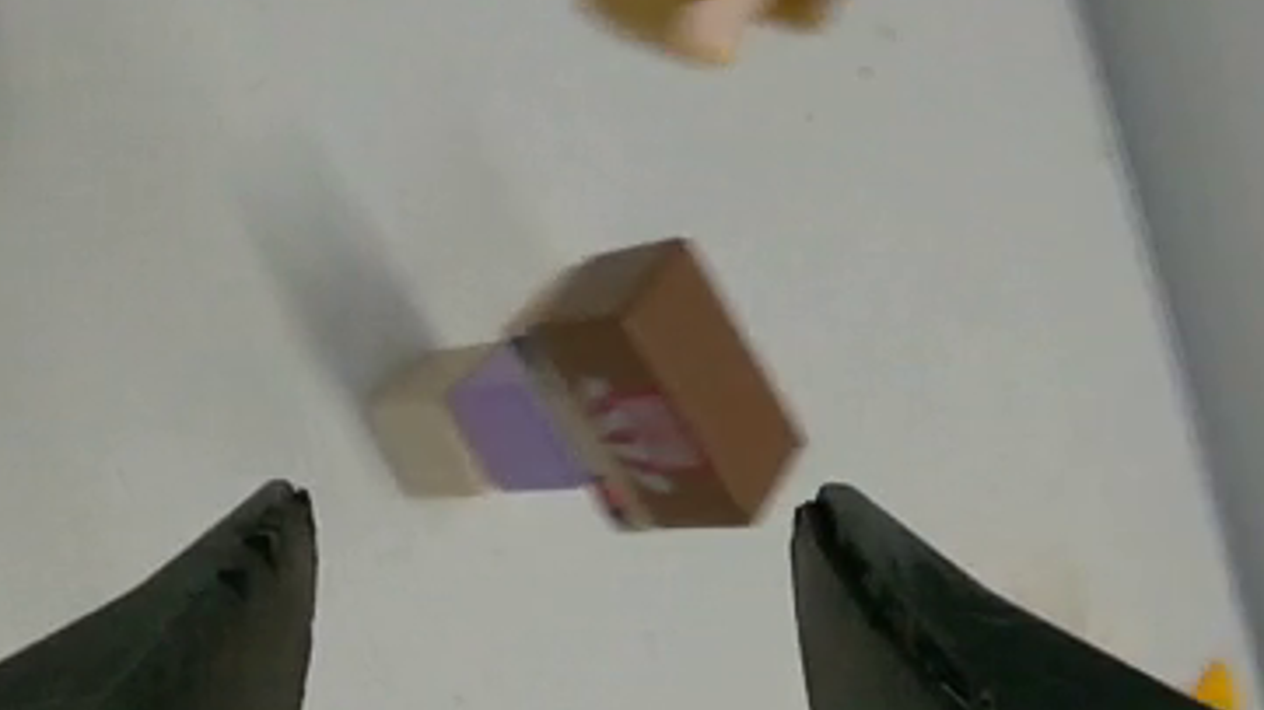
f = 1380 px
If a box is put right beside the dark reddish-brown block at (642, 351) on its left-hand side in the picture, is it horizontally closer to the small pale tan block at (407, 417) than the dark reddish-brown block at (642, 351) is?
yes
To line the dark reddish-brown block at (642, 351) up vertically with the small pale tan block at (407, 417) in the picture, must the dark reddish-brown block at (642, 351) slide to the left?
yes
